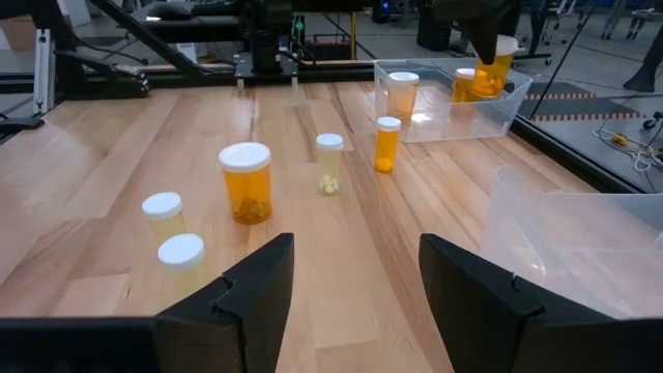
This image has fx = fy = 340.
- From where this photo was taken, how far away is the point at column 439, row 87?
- Around 65.6 cm.
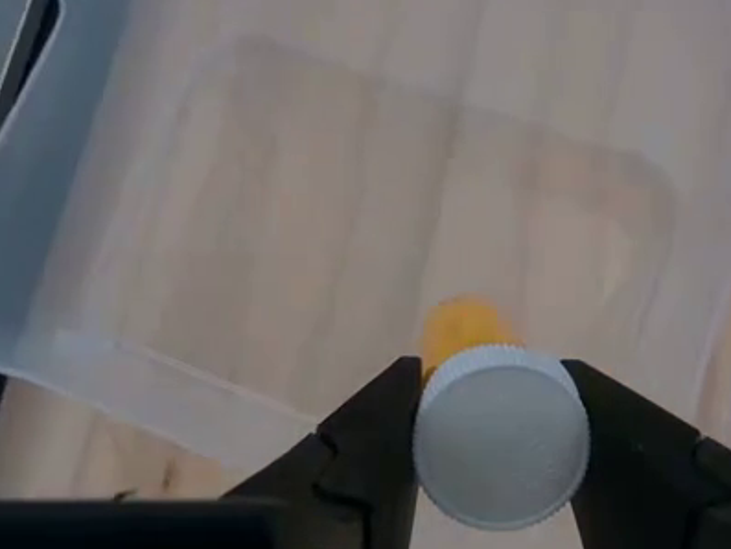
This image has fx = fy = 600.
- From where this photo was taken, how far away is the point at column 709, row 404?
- Around 17.0 cm.
